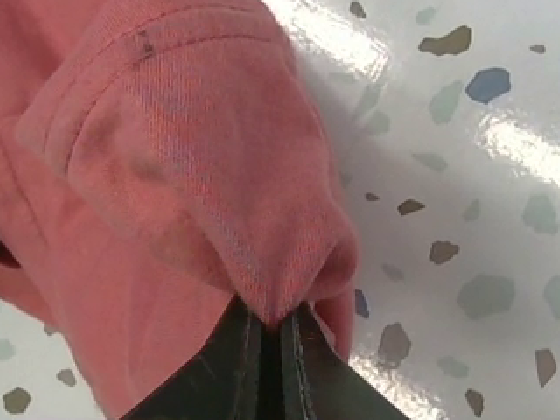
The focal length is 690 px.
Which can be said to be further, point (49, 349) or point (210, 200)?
point (49, 349)

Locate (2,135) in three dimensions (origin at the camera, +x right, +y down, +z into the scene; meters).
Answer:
(-0.109, -0.029, 0.270)

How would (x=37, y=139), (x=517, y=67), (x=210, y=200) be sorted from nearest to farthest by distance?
(x=210, y=200), (x=37, y=139), (x=517, y=67)

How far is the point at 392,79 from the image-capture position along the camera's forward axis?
263 millimetres

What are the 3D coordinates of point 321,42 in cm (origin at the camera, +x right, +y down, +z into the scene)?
(1.6, -6.5, 27.2)

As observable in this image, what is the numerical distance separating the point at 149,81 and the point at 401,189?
14.8cm

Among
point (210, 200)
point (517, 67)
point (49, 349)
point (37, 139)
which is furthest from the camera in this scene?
point (49, 349)

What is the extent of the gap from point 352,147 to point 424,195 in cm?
3.3

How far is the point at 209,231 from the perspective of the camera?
0.129 metres

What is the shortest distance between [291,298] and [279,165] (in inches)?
1.15

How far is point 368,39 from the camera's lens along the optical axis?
266mm

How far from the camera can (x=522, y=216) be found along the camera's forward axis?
0.813 feet

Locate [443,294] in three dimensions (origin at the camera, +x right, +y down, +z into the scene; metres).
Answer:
(0.061, 0.032, 0.257)

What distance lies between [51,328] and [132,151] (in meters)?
0.203

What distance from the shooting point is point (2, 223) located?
0.885 feet

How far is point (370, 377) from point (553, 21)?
14.7cm

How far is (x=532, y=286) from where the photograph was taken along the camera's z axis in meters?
0.247

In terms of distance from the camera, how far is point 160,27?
0.137 m

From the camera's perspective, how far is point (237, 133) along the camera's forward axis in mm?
139

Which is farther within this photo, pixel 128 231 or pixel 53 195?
pixel 53 195

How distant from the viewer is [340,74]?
0.270 metres

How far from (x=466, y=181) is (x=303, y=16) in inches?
3.57

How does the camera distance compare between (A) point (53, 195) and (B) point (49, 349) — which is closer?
(A) point (53, 195)
